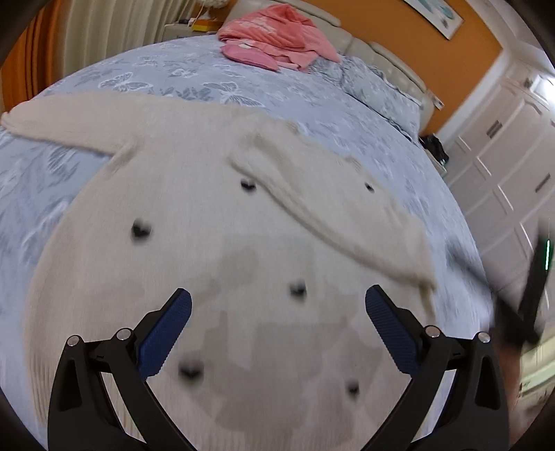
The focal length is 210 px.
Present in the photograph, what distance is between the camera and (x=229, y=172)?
26.4 cm

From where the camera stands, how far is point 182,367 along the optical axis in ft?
0.411

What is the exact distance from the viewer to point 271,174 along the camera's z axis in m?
0.296

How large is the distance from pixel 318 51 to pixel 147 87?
3.534 ft

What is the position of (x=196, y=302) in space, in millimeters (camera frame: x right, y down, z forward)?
(-68, 65, 163)

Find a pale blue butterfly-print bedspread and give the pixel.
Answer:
(194, 76)

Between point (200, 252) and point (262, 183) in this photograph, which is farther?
point (262, 183)

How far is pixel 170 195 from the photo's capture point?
0.208 m

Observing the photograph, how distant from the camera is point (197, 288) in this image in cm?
16.9

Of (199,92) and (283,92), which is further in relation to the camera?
(283,92)

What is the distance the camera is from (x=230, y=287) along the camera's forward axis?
184mm

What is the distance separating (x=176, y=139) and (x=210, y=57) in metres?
0.558

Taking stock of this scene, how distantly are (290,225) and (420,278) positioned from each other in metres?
0.257

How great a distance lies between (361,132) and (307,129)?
313 mm

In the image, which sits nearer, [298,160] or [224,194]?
[224,194]

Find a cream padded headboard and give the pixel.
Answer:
(385, 52)

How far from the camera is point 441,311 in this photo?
30.4 cm

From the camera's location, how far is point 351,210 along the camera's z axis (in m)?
0.333

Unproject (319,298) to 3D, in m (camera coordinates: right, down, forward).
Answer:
(0.046, 0.079, 0.217)

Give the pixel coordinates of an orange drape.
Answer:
(32,62)
